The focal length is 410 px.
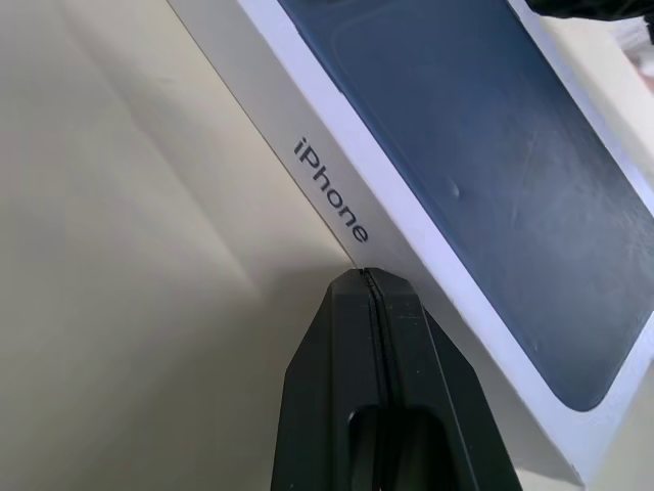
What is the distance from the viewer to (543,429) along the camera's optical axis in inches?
3.26

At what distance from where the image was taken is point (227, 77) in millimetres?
98

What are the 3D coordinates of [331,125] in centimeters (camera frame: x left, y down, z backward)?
(-0.1, -2.6, -8.4)

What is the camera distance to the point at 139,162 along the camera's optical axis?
8.9cm

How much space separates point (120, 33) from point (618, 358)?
0.492ft

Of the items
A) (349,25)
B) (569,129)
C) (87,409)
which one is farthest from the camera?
(569,129)

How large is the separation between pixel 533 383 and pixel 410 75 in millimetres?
78

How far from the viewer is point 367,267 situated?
0.300ft

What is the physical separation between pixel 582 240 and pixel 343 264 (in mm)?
69

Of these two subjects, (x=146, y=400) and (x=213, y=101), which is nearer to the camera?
(x=146, y=400)

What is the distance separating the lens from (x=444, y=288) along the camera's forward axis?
0.275 ft

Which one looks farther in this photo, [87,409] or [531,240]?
[531,240]

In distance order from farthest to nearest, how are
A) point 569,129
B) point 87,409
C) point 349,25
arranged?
1. point 569,129
2. point 349,25
3. point 87,409

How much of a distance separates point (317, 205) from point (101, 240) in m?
0.05

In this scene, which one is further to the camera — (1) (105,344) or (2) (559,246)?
(2) (559,246)

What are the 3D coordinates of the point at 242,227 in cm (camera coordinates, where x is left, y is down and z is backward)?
(2.0, -0.5, -9.7)

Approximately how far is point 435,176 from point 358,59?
33 mm

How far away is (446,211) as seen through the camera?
9.1 centimetres

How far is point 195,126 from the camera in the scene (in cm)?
10.0

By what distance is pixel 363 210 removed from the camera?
0.09 m

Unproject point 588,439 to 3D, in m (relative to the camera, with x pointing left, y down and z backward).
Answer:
(-0.057, 0.042, -0.087)

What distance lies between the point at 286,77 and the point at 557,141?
0.09 meters

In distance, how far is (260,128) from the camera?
0.10 metres
